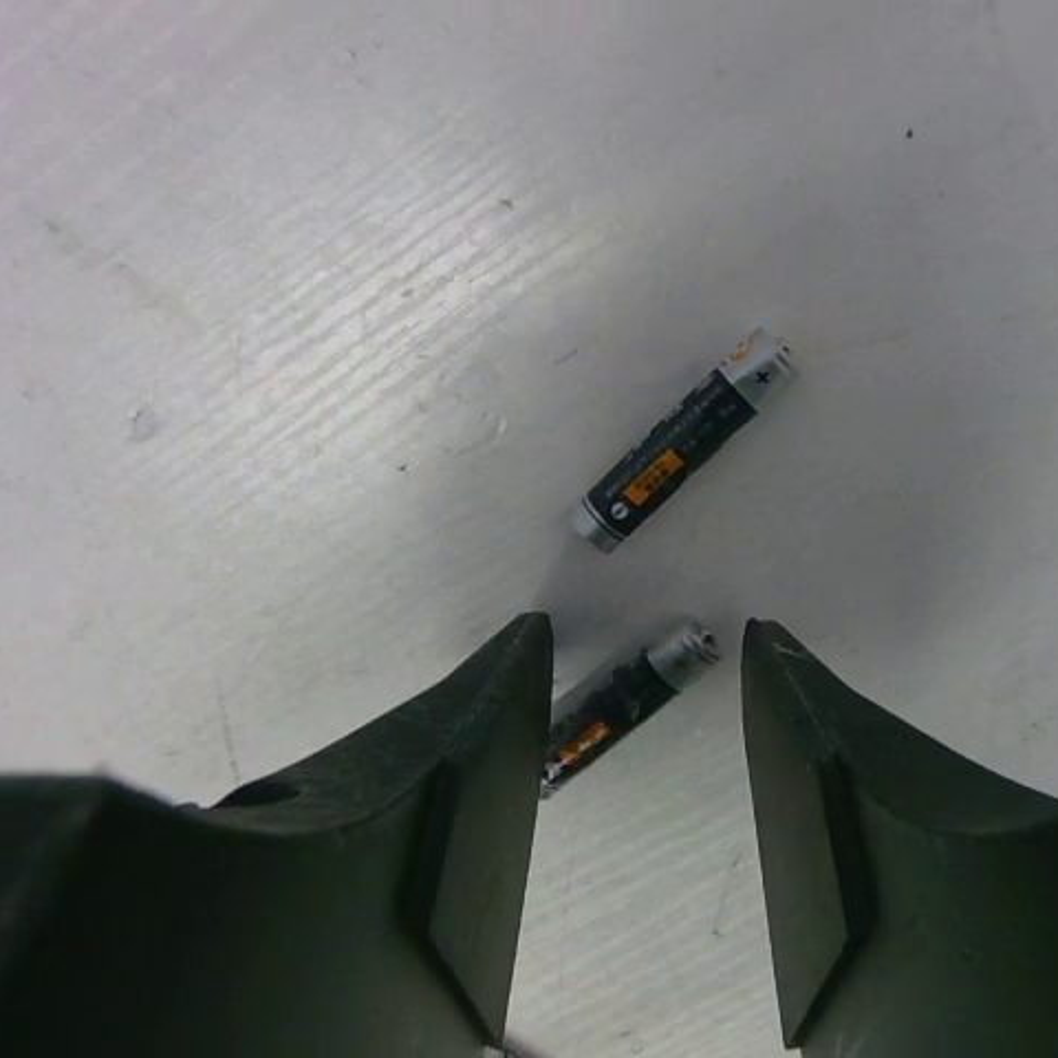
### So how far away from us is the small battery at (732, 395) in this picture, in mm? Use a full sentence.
In camera coordinates, the small battery at (732, 395) has a depth of 130 mm.

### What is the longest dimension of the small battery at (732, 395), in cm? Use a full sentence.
Along its longest axis, the small battery at (732, 395) measures 4.3 cm.

